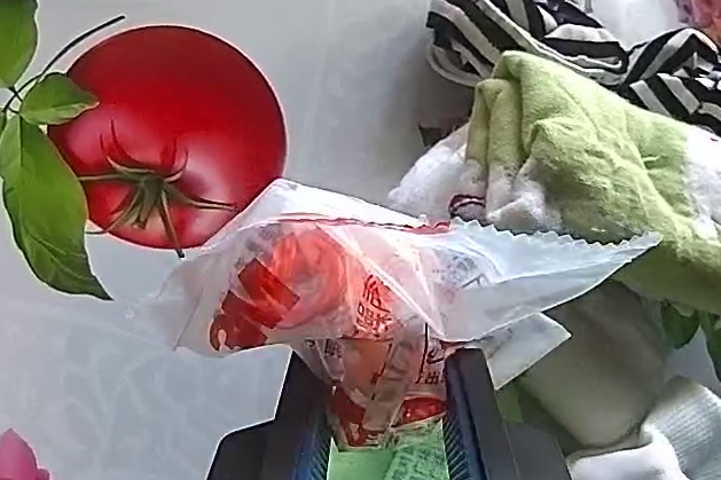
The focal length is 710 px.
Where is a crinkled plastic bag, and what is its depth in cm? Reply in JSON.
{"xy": [368, 290], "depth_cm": 11.2}
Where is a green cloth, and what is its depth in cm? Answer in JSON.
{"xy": [565, 155], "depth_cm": 16.9}
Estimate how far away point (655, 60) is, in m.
0.249
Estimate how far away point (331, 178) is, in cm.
21.0
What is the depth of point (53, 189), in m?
0.177
